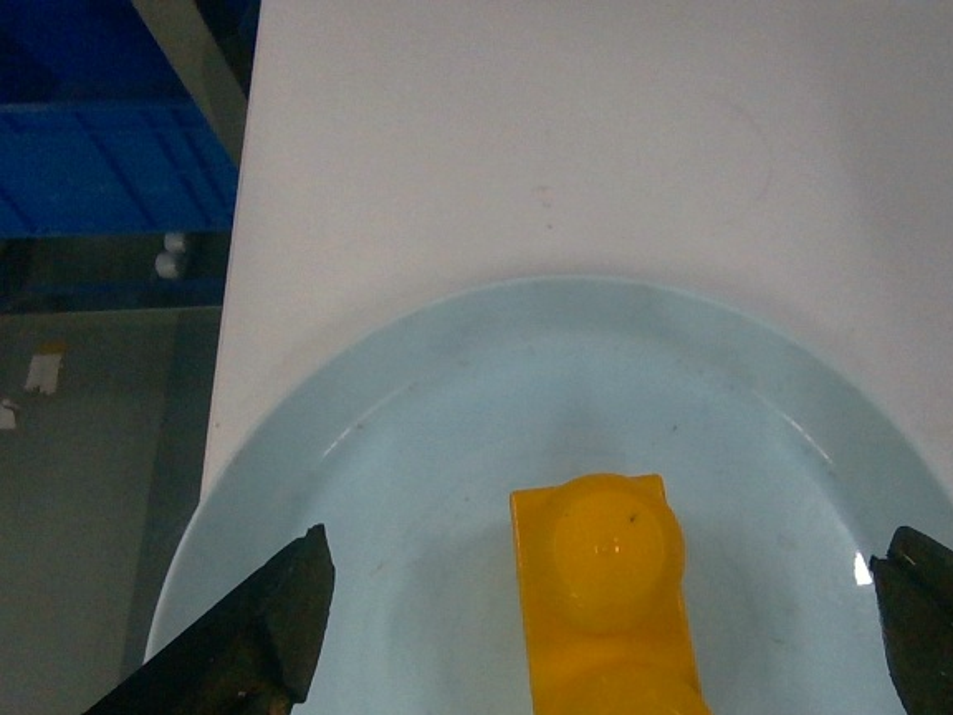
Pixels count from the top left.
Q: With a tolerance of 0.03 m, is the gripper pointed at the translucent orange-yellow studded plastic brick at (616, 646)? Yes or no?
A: yes
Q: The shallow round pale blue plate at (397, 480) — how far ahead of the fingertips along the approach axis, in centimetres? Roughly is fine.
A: 6 cm
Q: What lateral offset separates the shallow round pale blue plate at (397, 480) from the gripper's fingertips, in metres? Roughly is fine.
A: left by 0.04 m
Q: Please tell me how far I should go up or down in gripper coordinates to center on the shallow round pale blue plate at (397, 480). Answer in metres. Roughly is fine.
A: down by 0.03 m
